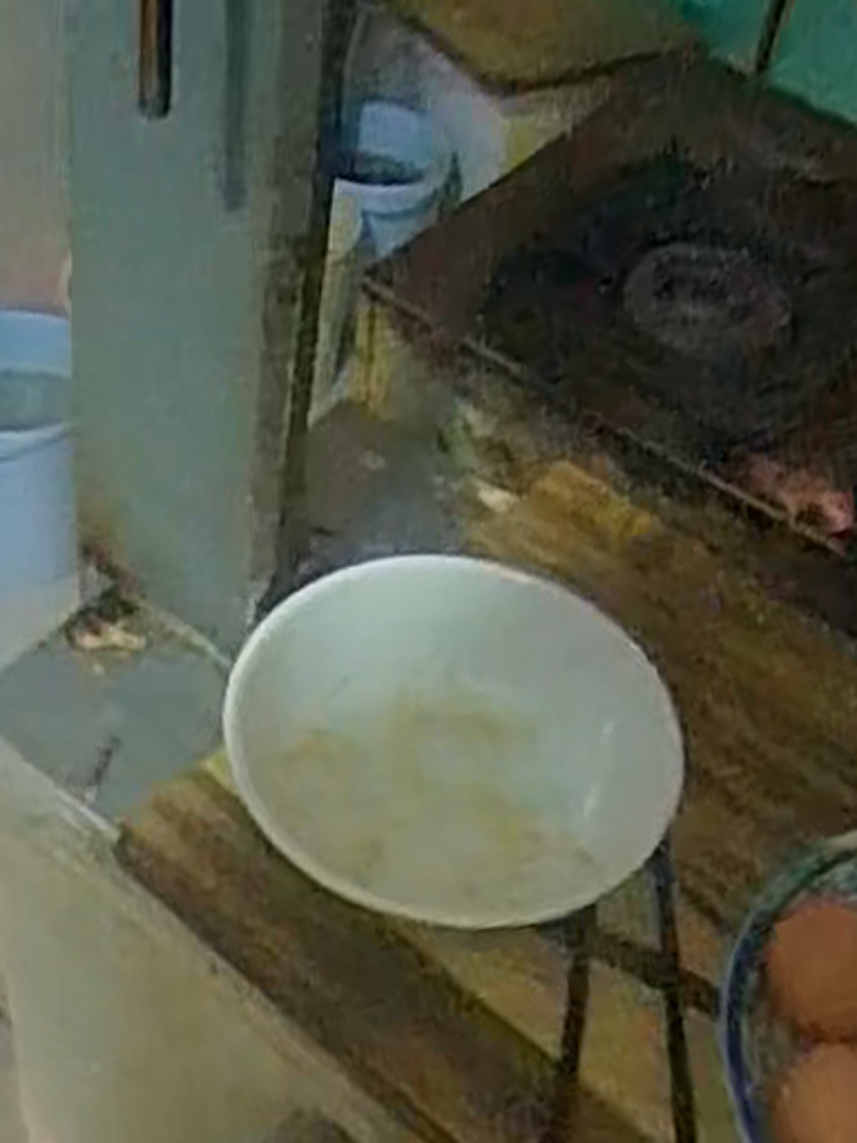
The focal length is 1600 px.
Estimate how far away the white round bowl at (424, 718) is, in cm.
62.1
